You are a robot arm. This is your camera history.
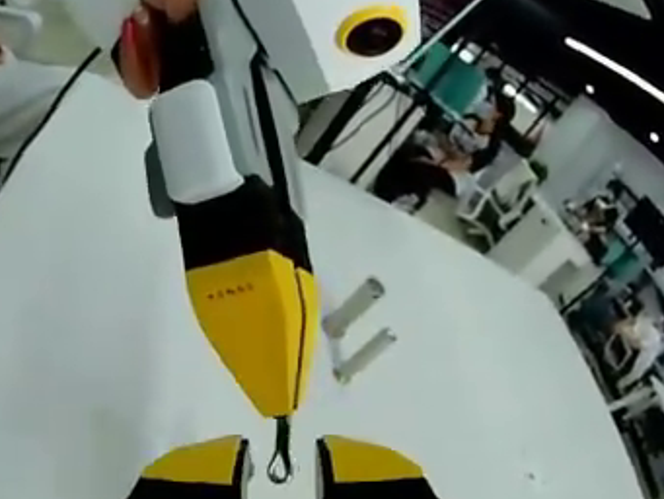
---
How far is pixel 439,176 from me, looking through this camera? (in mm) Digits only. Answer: 2431
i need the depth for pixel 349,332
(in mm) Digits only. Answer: 392
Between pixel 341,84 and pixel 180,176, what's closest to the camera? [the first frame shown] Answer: pixel 180,176
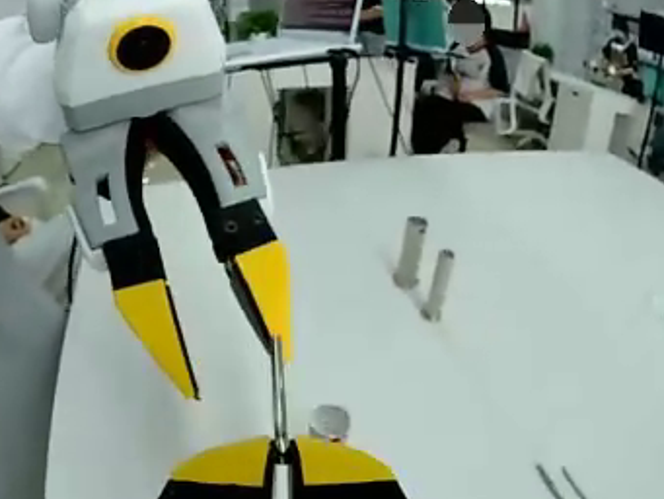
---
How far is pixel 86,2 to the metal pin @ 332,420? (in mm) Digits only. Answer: 204
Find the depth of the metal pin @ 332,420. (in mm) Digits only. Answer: 180
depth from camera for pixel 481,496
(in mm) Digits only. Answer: 204
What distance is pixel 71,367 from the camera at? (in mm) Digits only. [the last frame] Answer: 261
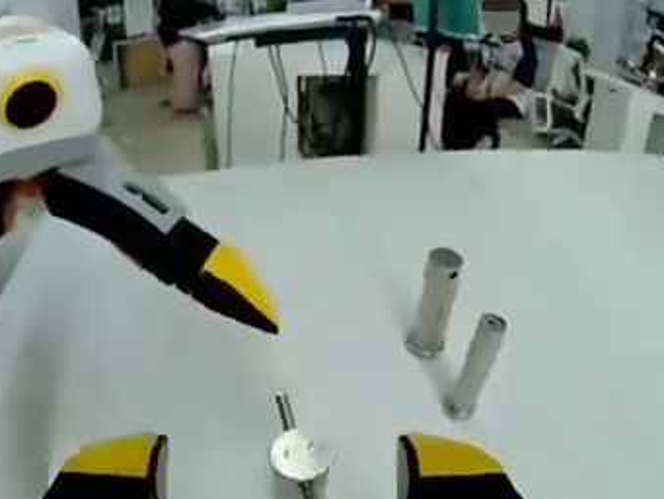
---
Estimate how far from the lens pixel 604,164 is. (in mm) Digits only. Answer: 603
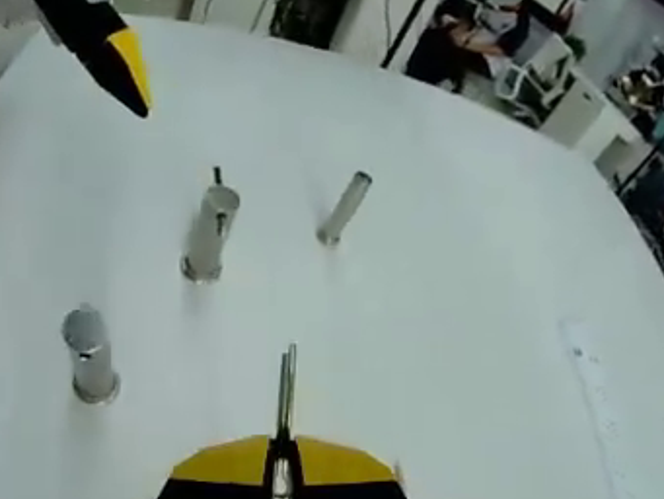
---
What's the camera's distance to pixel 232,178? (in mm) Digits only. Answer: 317
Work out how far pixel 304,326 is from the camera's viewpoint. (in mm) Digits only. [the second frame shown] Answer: 327
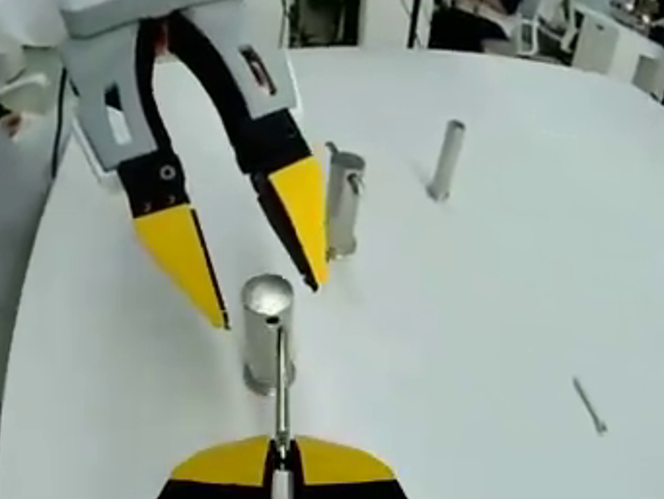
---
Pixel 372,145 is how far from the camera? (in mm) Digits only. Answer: 363
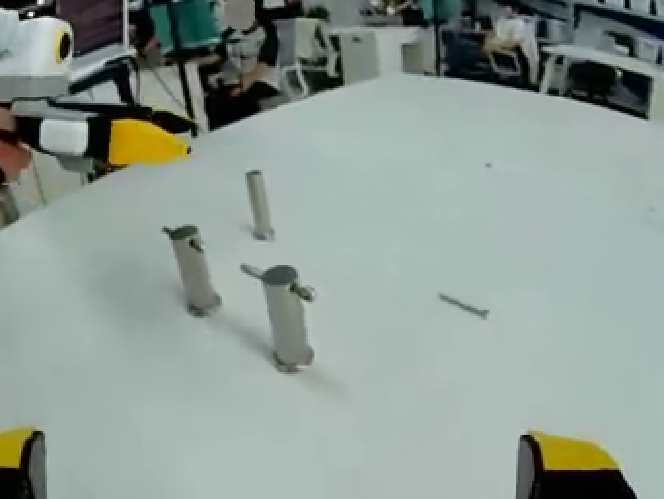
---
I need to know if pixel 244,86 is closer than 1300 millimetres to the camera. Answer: Nope
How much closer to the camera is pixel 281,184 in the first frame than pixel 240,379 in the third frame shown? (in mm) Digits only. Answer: 70
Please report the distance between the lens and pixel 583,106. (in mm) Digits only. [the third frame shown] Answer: 2717
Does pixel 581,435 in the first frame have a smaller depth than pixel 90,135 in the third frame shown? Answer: Nope
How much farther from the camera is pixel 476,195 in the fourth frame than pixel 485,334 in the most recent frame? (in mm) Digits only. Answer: 212
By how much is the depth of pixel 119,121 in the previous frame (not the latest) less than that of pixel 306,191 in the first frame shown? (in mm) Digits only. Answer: 422
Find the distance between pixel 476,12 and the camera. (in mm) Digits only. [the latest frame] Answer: 4451
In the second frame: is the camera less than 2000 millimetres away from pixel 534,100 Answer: Nope
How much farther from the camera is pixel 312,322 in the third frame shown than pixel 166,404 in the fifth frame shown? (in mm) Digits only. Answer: 89
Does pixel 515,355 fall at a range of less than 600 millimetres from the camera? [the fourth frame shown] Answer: Yep
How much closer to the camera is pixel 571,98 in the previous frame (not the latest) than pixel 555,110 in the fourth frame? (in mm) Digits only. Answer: 2329
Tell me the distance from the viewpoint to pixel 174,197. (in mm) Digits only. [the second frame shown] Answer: 525
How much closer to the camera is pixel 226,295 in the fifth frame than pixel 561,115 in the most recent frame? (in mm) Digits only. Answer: 493
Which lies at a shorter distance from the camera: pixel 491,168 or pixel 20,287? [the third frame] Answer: pixel 20,287
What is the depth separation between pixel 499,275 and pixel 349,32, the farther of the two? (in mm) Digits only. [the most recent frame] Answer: 2873
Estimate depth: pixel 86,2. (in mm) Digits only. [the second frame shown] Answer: 114
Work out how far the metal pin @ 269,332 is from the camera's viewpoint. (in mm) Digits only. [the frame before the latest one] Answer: 147
